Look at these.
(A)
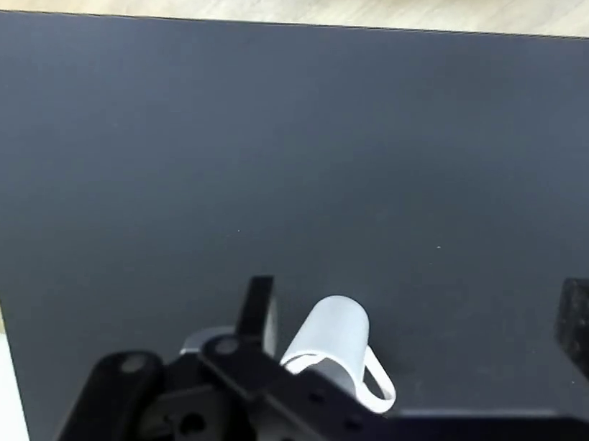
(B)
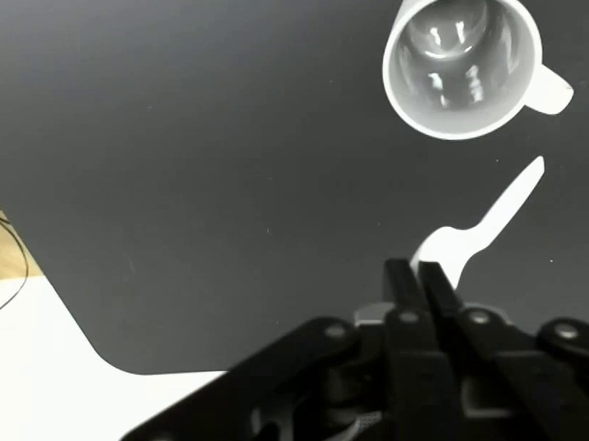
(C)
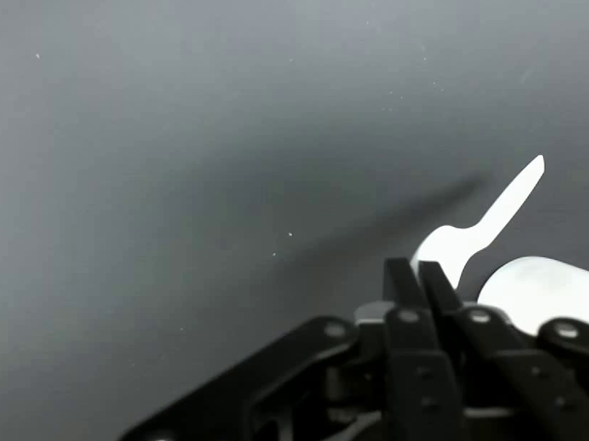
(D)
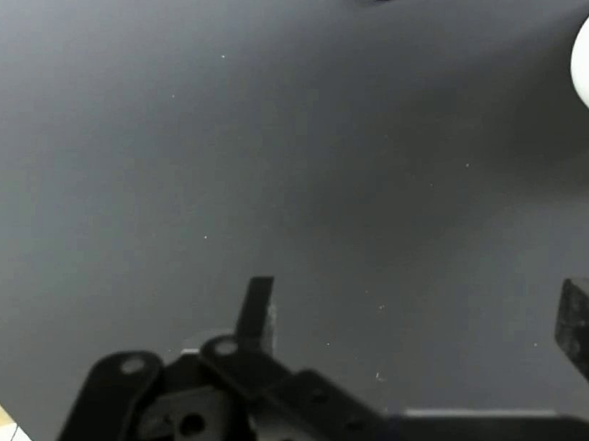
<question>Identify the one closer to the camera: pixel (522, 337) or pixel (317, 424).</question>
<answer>pixel (317, 424)</answer>
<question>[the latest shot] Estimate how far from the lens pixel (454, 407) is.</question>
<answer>approx. 388 mm</answer>
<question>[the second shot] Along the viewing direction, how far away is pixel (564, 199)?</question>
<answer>approx. 461 mm</answer>
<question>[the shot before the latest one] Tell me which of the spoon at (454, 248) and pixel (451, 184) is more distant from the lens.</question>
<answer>pixel (451, 184)</answer>
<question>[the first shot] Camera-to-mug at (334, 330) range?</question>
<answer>approx. 525 mm</answer>
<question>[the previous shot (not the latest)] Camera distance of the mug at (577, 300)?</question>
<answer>approx. 243 mm</answer>
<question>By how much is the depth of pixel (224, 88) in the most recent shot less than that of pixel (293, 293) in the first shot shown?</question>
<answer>328 mm</answer>
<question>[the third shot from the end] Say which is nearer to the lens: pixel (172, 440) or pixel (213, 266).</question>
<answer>pixel (172, 440)</answer>
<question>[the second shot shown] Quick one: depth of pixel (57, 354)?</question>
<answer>approx. 1402 mm</answer>
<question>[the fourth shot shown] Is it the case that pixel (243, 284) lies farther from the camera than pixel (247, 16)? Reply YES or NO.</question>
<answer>YES</answer>
